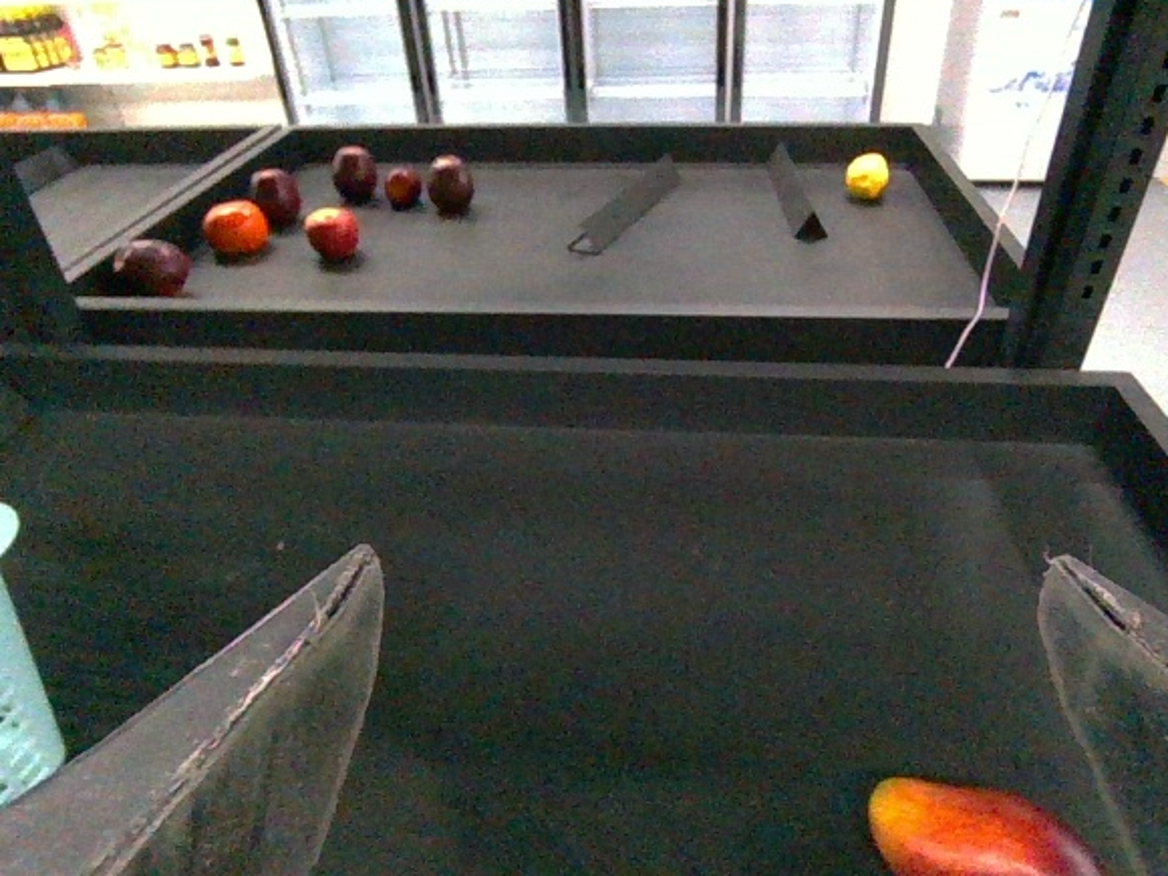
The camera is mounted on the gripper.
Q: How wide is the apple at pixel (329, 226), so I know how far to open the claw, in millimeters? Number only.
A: 71
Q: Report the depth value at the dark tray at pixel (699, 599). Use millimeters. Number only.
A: 628
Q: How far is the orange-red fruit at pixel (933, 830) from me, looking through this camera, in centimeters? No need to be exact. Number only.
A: 44
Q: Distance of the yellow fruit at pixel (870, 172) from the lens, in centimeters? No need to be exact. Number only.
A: 129
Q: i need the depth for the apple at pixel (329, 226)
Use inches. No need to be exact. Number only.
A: 44
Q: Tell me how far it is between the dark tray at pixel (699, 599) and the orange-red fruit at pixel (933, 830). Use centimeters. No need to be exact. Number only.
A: 24
